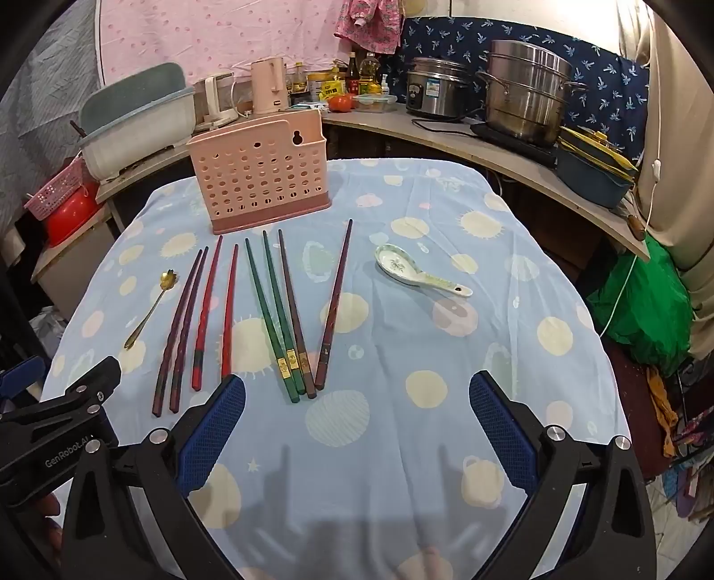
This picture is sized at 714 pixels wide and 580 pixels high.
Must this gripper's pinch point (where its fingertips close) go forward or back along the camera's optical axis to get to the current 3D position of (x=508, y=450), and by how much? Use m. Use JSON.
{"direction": "back", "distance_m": 0.056}

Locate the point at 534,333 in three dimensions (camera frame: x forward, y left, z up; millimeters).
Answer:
(235, -175, -33)

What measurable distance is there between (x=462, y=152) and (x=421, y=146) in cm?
17.4

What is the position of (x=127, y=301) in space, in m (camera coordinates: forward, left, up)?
(0.271, 0.305, -0.002)

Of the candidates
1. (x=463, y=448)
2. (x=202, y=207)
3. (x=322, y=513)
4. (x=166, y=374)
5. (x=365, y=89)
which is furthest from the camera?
(x=365, y=89)

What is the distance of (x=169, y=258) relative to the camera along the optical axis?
328mm

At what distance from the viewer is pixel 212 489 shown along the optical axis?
144 mm

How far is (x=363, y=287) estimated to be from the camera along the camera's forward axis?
285 millimetres

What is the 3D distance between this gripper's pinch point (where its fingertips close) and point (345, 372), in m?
0.093

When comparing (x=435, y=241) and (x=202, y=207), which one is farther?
(x=202, y=207)

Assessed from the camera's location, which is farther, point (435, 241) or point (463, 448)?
point (435, 241)

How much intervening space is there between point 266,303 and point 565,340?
31.1cm

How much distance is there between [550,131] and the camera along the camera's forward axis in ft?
1.831

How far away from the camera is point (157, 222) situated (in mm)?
401

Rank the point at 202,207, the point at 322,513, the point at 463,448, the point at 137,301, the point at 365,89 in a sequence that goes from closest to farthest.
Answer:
the point at 322,513 → the point at 463,448 → the point at 137,301 → the point at 202,207 → the point at 365,89

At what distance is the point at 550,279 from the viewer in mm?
281

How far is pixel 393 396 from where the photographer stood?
0.665 ft

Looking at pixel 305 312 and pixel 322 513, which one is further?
pixel 305 312

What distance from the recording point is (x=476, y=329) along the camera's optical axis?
243 mm

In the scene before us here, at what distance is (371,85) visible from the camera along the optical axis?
99.5cm

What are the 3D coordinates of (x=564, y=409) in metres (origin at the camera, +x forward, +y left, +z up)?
(0.176, -0.177, -0.095)

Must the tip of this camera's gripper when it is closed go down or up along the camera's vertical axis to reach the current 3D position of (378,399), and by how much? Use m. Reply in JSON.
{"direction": "down", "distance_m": 0.039}

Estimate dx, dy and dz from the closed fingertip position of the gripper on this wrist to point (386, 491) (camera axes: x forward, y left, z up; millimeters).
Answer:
(22, -17, -91)

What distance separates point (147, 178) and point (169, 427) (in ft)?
2.427

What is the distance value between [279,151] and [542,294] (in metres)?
0.367

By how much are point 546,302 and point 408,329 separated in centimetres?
16.9

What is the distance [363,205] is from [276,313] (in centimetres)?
22.5
